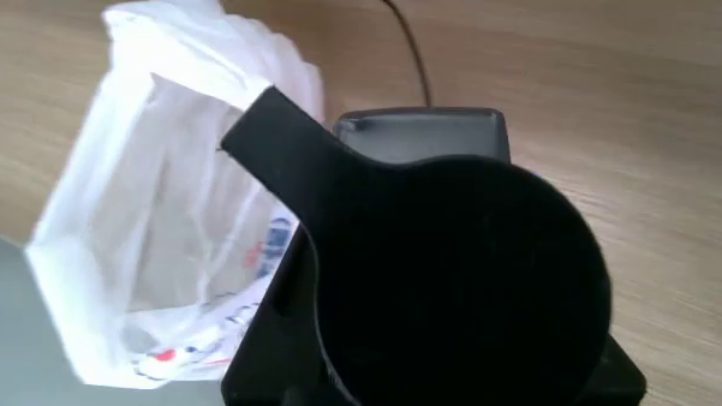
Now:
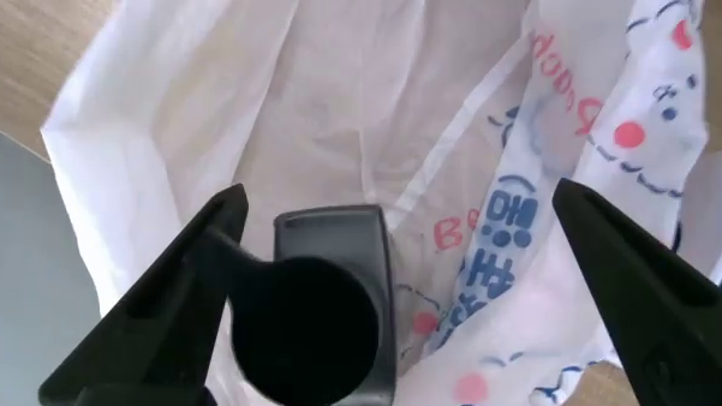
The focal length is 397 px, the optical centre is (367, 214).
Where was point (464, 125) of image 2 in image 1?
[256, 196]
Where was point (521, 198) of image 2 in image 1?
[282, 231]
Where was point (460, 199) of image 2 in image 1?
[258, 237]
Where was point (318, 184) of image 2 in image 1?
[183, 244]
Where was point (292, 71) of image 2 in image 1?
[164, 186]
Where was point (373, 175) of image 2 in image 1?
[211, 234]
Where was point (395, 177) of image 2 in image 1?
[224, 232]
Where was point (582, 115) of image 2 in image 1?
hidden
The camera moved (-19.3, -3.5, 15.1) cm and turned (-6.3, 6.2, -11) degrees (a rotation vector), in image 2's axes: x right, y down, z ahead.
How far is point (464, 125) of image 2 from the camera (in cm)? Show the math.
In image 1: (256, 196)
Lens distortion: small
Corrected for the turn = (256, 196) rotated by (6.3, -6.2, 11) degrees = (216, 124)
Parallax in x = 216 - 464 = -248 px
Pixels from centre = 216 - 367 = -151 px
Depth = (focal length · move right - pixels from centre · move ahead) / parallax = (397 · (-19.3) - (-151) · 15.1) / (-248) = (-7662.1 - (-2280.1)) / (-248) = -5382 / (-248) = 21.7 cm
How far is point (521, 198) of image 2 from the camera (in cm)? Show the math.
In image 1: (282, 231)
Lens distortion: small
Corrected for the turn = (282, 231) rotated by (6.3, -6.2, 11) degrees = (238, 166)
Parallax in x = 238 - 521 = -283 px
Pixels from centre = 238 - 367 = -129 px
Depth = (focal length · move right - pixels from centre · move ahead) / parallax = (397 · (-19.3) - (-129) · 15.1) / (-283) = (-7662.1 - (-1947.9)) / (-283) = -5714.2 / (-283) = 20.2 cm
